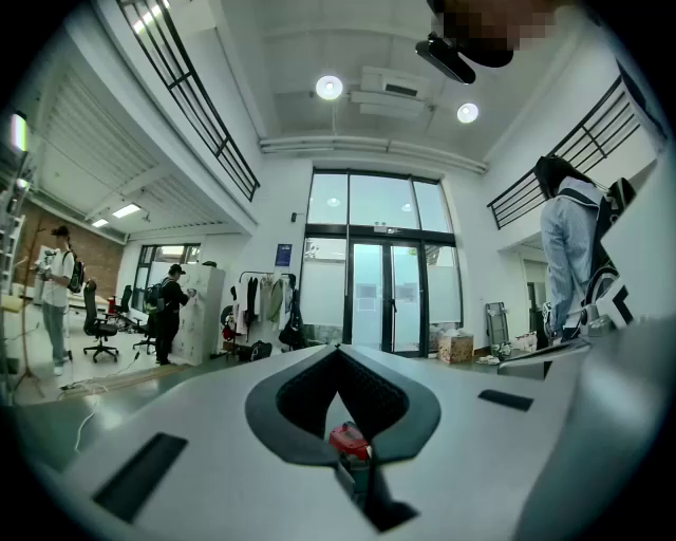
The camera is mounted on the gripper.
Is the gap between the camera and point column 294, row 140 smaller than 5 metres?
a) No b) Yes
b
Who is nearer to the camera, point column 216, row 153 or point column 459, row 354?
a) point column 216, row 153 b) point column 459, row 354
a
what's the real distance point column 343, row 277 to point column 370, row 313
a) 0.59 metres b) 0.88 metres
b
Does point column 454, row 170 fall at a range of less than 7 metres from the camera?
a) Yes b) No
a
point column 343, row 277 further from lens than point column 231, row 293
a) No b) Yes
b
